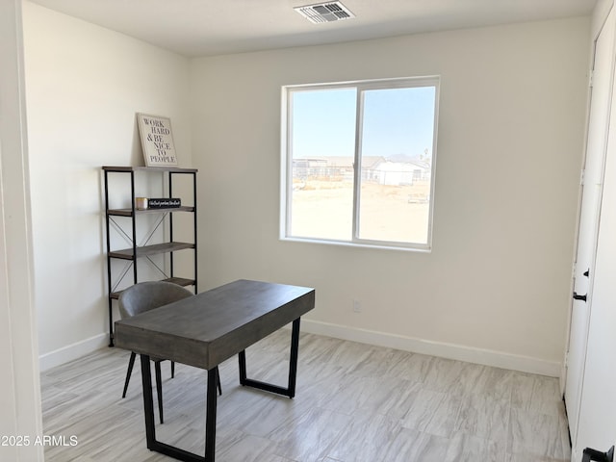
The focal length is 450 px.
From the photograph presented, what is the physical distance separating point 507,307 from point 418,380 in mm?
935

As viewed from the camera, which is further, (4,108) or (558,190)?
(558,190)

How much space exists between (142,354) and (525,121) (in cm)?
307

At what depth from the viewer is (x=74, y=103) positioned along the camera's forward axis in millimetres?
3523

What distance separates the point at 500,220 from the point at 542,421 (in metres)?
1.45

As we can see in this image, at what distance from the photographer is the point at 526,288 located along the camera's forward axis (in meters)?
3.47

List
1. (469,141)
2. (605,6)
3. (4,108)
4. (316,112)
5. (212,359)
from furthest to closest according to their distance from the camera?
(316,112) > (469,141) > (605,6) > (212,359) > (4,108)

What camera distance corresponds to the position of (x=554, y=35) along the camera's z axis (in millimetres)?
3230

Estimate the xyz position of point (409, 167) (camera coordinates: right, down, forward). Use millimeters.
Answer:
(881, -547, 3881)

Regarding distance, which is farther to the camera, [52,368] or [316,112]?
[316,112]

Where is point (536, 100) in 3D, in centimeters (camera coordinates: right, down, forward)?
(170, -97, 332)

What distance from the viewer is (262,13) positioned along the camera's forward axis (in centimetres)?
326

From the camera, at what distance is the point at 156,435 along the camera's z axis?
2.60 meters

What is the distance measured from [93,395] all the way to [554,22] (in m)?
4.17

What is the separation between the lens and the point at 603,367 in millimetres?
1786

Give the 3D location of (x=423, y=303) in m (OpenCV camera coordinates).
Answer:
(0.99, 0.62, 3.84)

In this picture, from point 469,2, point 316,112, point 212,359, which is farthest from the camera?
point 316,112

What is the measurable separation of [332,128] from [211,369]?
2.72 m

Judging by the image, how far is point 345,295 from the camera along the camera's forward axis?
4152mm

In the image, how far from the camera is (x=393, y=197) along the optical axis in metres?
3.97

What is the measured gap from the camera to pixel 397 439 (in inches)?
102

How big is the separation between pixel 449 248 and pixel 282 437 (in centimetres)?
201

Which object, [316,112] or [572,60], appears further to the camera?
[316,112]
